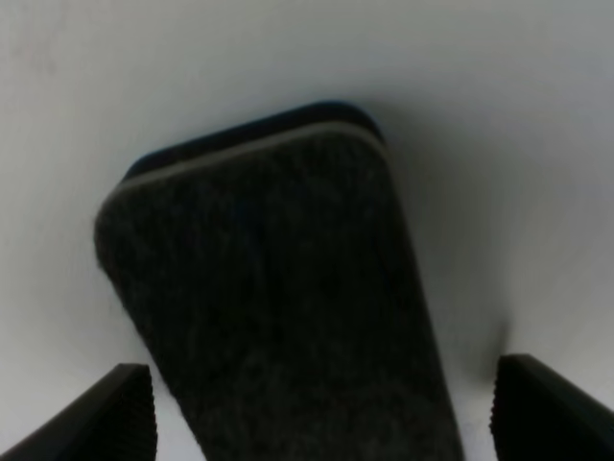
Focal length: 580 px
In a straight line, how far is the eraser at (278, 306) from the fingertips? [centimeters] 3.6 centimeters
